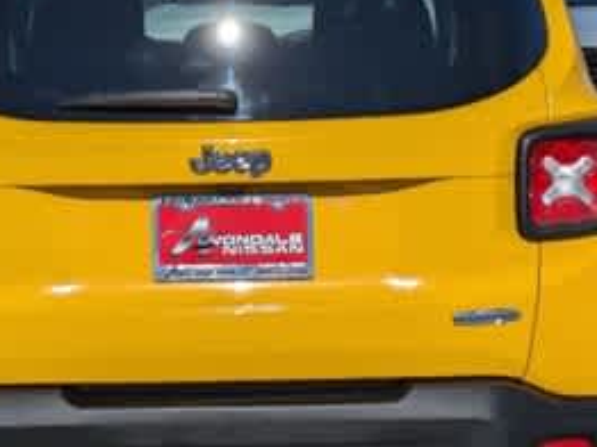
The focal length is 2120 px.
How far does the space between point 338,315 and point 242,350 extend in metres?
0.20

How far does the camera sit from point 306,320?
4.23 metres

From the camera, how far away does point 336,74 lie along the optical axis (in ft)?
14.2

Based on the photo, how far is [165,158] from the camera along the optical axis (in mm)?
4227

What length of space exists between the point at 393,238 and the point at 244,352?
377 millimetres

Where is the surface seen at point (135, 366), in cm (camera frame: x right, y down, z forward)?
(-33, 28, 422)

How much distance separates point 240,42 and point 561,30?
689mm

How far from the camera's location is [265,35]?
14.3 feet

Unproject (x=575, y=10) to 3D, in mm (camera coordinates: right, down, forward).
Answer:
(1760, -1357, 13580)

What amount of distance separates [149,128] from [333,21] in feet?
1.51

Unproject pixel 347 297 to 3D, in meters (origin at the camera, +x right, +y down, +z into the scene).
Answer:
(0.10, 0.15, 4.24)

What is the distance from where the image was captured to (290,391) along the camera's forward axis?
4.27 meters

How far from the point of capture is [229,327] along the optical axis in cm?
422

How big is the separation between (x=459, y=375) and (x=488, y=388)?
7cm

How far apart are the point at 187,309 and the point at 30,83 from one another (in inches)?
22.8

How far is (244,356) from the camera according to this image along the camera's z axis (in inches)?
166

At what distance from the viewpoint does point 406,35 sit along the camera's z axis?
4.42 meters

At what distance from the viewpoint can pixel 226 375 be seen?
424 centimetres
